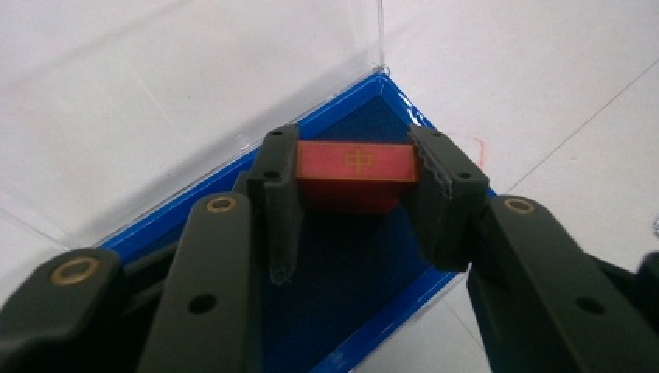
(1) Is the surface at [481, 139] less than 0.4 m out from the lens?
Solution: Yep.
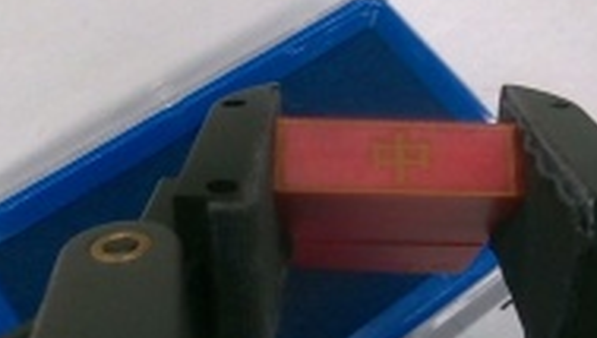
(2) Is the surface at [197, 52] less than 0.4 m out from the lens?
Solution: Yep.
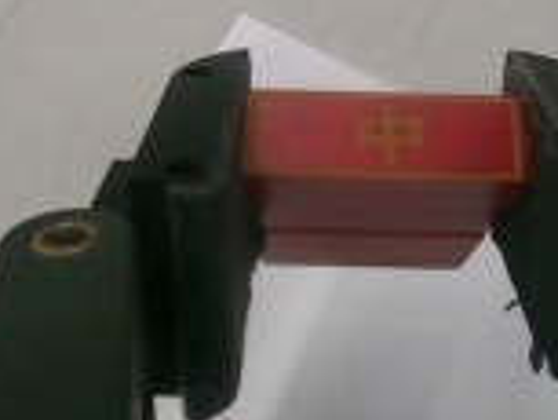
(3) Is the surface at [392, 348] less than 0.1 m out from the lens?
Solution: Nope.
